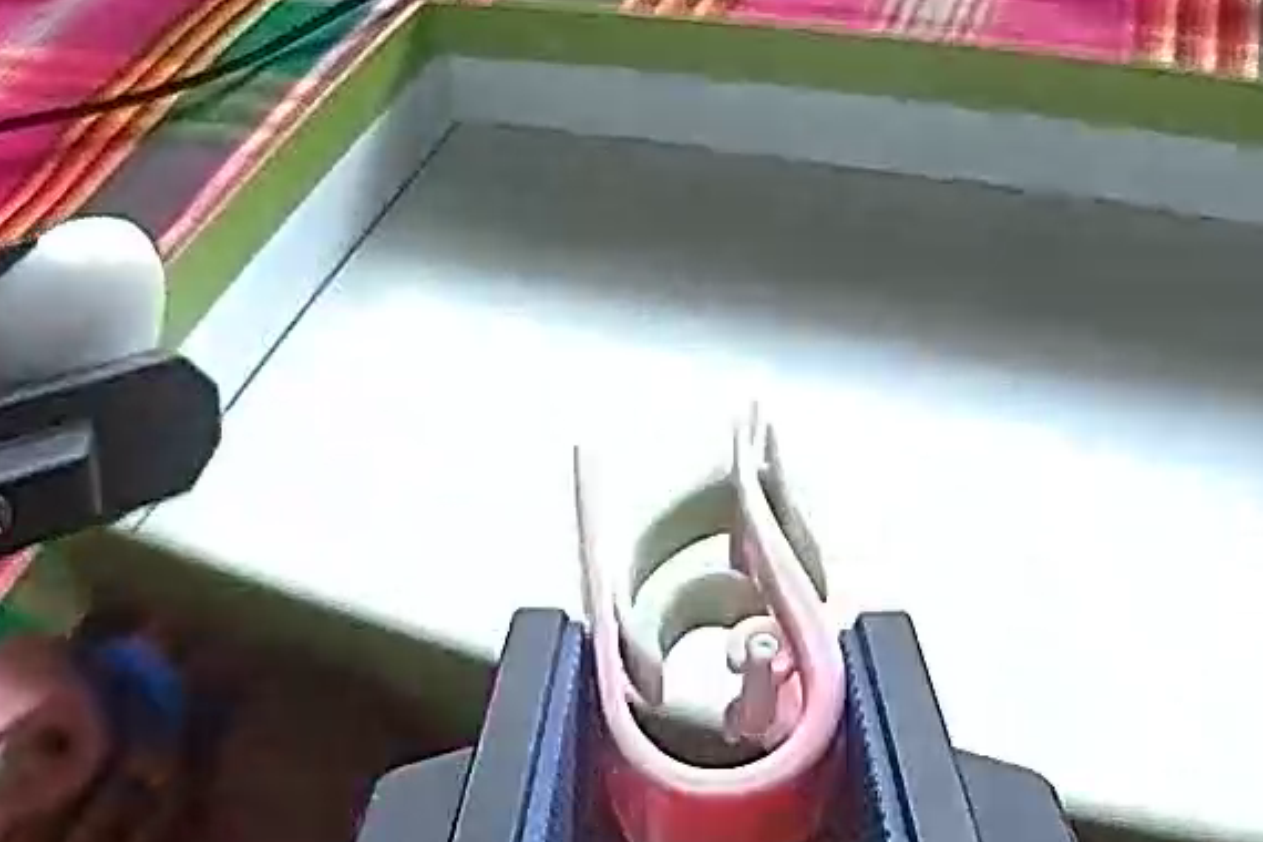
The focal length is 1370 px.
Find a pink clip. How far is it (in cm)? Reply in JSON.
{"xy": [699, 818], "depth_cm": 10.6}
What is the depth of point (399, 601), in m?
0.218
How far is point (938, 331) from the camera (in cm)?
24.5
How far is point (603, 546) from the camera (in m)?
0.124
